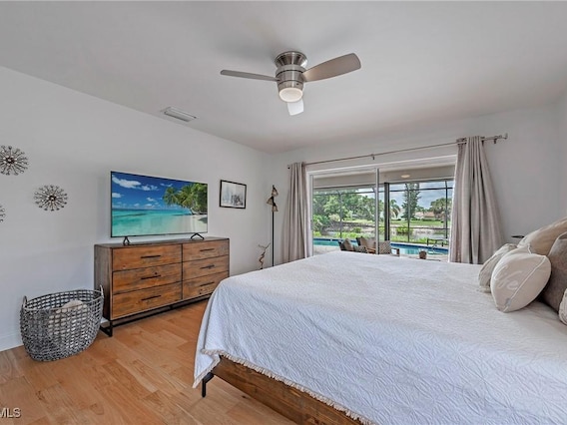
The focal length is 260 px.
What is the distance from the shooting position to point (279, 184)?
5.10 m

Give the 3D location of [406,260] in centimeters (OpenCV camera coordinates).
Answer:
(120, 47, 263)

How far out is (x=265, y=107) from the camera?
9.84ft

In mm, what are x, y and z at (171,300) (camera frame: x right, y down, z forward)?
(-1305, 1022, 2977)

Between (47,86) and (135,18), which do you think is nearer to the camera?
(135,18)

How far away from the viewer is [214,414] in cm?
155

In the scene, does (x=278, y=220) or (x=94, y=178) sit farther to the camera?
(x=278, y=220)

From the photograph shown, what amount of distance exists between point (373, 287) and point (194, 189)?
9.19ft

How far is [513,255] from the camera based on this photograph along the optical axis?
4.74 feet

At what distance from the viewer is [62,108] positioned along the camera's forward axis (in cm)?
252

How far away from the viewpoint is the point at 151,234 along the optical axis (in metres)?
3.09

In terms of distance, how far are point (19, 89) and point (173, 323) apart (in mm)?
2671

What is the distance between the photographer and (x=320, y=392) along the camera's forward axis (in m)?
1.24

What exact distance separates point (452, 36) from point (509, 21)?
302 millimetres

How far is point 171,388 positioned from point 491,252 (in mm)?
3604

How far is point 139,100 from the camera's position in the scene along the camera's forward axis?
283 cm

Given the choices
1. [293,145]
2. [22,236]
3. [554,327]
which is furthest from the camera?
[293,145]

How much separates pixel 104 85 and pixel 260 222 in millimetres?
3246

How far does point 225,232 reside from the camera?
435 centimetres

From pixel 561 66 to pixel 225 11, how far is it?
2760 mm

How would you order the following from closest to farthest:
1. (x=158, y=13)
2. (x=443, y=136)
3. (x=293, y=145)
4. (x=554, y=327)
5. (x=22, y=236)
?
1. (x=554, y=327)
2. (x=158, y=13)
3. (x=22, y=236)
4. (x=443, y=136)
5. (x=293, y=145)

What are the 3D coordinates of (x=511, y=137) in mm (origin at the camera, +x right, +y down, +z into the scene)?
(2710, -898, 3270)
